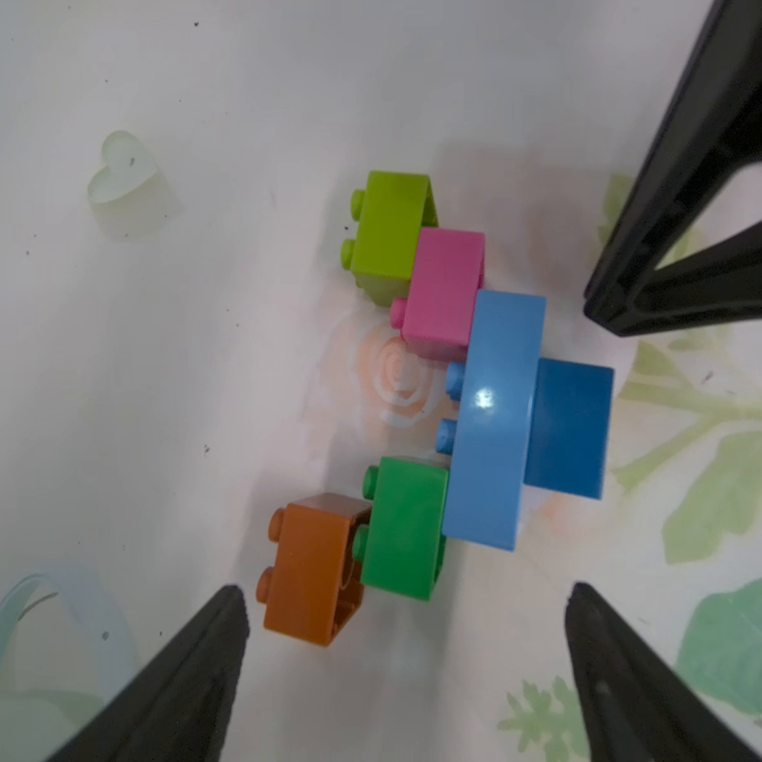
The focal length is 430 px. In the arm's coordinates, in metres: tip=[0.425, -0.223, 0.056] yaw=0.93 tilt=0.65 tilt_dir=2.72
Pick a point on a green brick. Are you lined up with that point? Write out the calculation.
Green brick: pixel (399, 543)
Spot straight below the gripper: (425, 576)
Error right in the picture ≈ -0.007 m
Error up in the picture ≈ 0.008 m
Picture right, in the arm's axes = (cos(yaw), sin(yaw)) = (cos(0.93), sin(0.93)) = (0.598, 0.802)
Picture up, in the arm's axes = (-sin(yaw), cos(yaw)) = (-0.802, 0.598)
Move = error right × picture right + error up × picture up = -0.007 × (0.598, 0.802) + 0.008 × (-0.802, 0.598) = (-0.011, -0.001) m
Target = tip + move = (0.425, -0.223) + (-0.011, -0.001) = (0.414, -0.224) m
Distance to move = √((-0.011)² + (-0.001)²) = 0.011 m
Lined up (within 0.02 m)? 0.011 < 0.02, so yes
